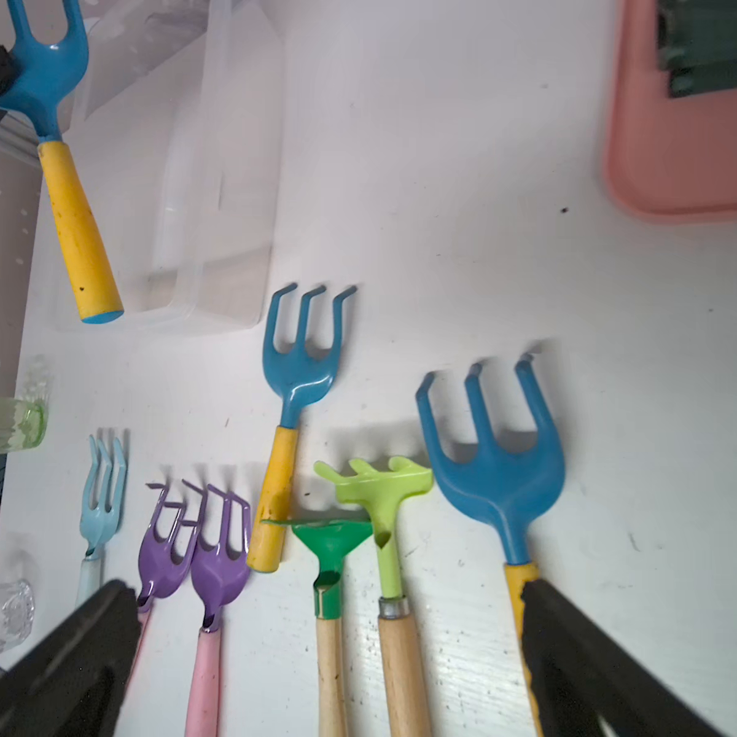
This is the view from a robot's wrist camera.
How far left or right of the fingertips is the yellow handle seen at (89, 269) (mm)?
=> 141 millimeters to the left
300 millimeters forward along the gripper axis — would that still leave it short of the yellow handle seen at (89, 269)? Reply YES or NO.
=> NO
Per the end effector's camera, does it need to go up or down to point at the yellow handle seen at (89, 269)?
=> Up
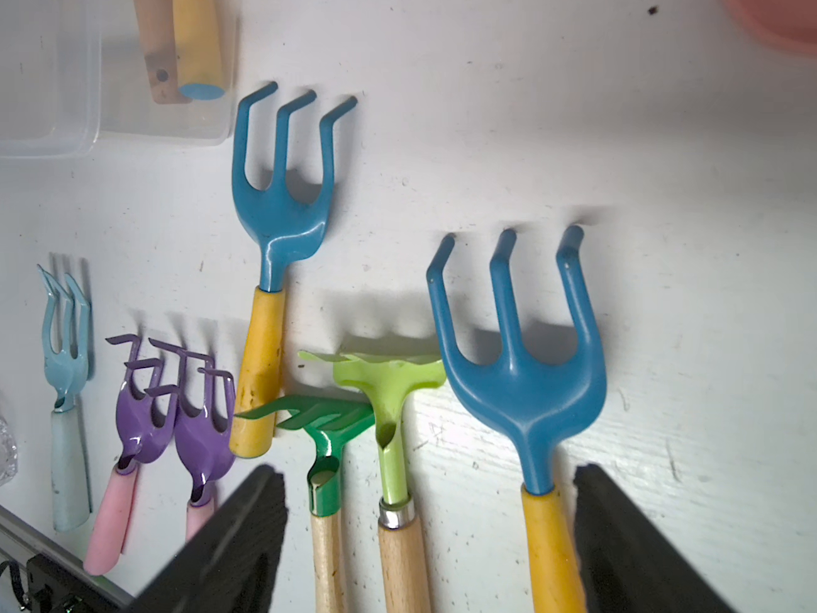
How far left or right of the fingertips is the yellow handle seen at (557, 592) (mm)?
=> 60 millimeters to the right
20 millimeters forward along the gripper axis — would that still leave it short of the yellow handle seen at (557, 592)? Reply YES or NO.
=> YES
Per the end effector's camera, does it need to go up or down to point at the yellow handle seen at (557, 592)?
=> Down
